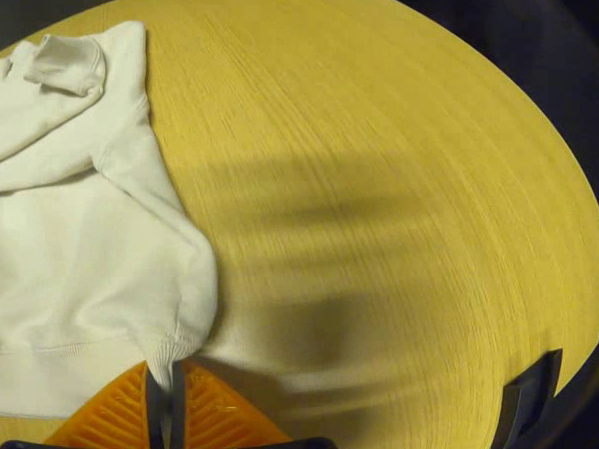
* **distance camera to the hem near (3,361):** 5 inches.
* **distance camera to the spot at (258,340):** 6 inches.
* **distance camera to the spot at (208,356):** 6 inches.
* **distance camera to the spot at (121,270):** 6 inches.
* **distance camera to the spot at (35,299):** 6 inches.
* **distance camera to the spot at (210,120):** 9 inches.
